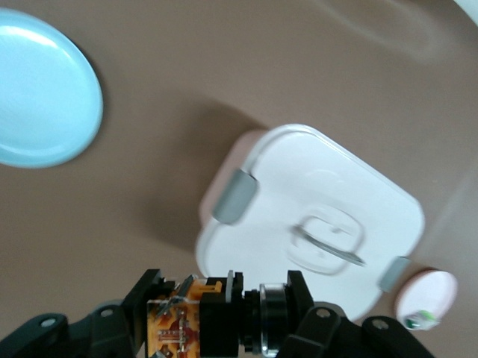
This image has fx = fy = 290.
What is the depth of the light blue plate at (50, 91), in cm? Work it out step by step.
Actual size ≈ 17.8 cm
Opposite edges: (51, 26), (51, 165)
Size in pixels = 165 - 26 = 139 px
Depth = focal length × actual size / size in pixels = 290 × 17.8 / 139 = 37.1 cm
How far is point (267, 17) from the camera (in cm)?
43.8
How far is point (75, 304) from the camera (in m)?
0.487
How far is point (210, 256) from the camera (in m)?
0.358
